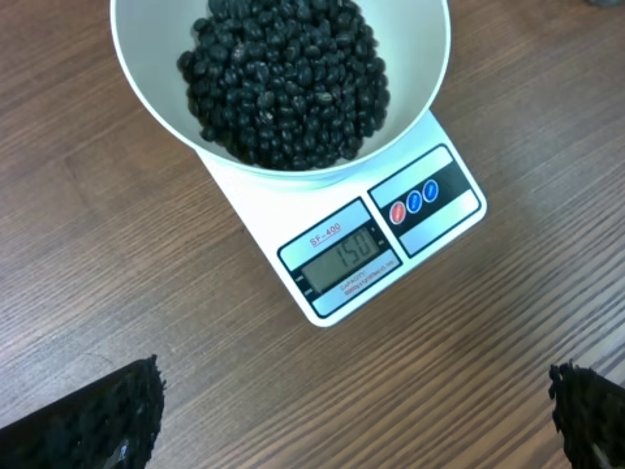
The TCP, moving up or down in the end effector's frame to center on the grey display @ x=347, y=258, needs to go 66 mm down.
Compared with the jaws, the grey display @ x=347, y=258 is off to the left.
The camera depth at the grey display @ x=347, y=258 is 284 mm.
